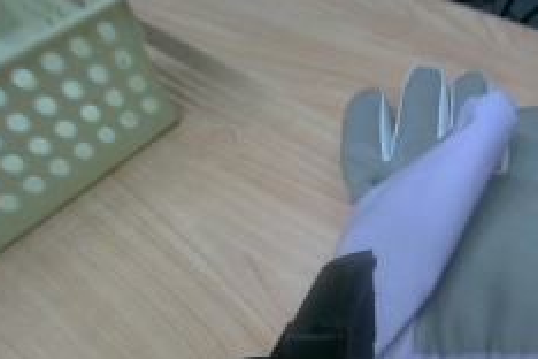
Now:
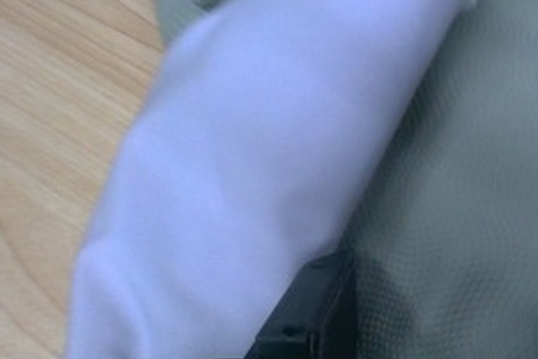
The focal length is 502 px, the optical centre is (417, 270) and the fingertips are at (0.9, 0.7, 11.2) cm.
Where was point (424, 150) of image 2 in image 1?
[481, 244]
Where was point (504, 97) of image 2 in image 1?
[522, 213]
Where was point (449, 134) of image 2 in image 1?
[490, 235]
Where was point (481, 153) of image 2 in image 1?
[511, 244]
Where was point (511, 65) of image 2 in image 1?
[526, 198]
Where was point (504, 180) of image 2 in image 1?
[523, 257]
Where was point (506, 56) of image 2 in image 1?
[524, 194]
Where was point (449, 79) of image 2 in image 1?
[491, 209]
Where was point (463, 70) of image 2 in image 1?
[499, 203]
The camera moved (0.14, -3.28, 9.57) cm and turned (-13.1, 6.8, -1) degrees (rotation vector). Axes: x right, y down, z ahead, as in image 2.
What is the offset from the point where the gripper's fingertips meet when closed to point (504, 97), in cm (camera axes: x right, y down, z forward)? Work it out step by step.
In image 1: (522, 213)
Lens distortion: small
Corrected for the turn = (522, 213) rotated by (13.1, -6.8, 1) degrees = (467, 95)
Shift in x = 467 - 504 = -37 px
Pixels from centre = 467 - 417 = 50 px
Depth = (focal length * move right - pixels from centre * move ahead) / shift = (502 * 0.14 - 50 * 9.57) / (-37) = (70.28 - 478.5) / (-37) = -408.22 / (-37) = 11.0 cm
Right of the camera = (x - centre x) * depth / focal length = (504 - 417) * 11.0 / 502 = 1.9 cm
Down from the camera = (y - centre y) * depth / focal length = (97 - 270) * 11.0 / 502 = -3.8 cm
From the fingertips = (right, down, depth) - fingertips = (1.9, -3.8, 11.0) - (0.9, 0.7, 11.2) = (1.0, -4.5, -0.2) cm
If I closed now, would that point be between the fingertips? no
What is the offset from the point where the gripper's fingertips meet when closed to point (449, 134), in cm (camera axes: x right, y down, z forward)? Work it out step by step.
In image 1: (490, 235)
Lens distortion: small, but there's too little parallax to triangulate reliably
Depth by eye ~ 11.0 cm
Right of the camera = (x - centre x) * depth / focal length = (449 - 417) * 11.0 / 502 = 0.7 cm
Down from the camera = (y - centre y) * depth / focal length = (134 - 270) * 11.0 / 502 = -3.0 cm
From the fingertips = (right, down, depth) - fingertips = (0.7, -3.0, 11.0) - (0.9, 0.7, 11.2) = (-0.2, -3.7, -0.2) cm
If I closed now, would that point be between the fingertips? no
